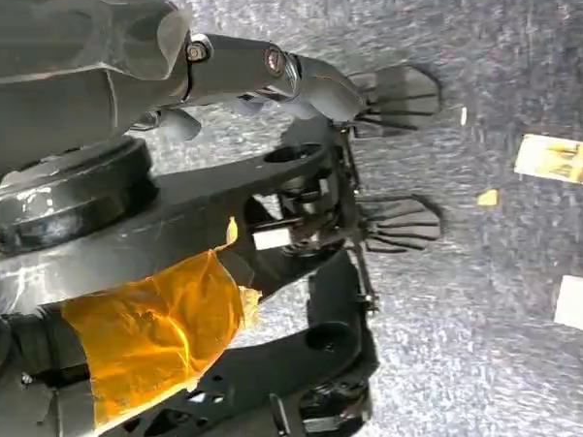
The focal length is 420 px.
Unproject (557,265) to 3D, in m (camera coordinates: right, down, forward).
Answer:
(0.374, 0.066, 0.619)

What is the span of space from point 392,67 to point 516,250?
321 mm

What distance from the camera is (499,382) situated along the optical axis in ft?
2.506

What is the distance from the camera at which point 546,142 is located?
1.808 ft

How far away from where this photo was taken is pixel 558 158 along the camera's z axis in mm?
554

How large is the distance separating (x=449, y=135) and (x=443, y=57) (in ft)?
0.341

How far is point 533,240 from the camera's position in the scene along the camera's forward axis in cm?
61.8

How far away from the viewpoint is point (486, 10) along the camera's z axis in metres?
0.513

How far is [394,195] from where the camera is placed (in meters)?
0.684

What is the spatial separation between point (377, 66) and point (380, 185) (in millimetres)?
184

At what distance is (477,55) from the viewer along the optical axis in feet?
1.770

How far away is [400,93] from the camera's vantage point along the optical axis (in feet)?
1.960

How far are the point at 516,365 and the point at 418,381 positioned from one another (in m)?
0.193

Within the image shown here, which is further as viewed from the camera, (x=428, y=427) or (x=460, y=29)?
(x=428, y=427)

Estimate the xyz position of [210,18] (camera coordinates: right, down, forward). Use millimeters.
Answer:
(-134, -330, 685)

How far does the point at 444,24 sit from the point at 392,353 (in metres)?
0.602

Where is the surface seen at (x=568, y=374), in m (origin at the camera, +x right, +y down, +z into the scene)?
(0.440, 0.249, 0.693)

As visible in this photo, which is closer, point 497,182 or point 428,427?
point 497,182

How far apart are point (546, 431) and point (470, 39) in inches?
26.95

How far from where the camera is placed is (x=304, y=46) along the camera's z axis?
634 millimetres
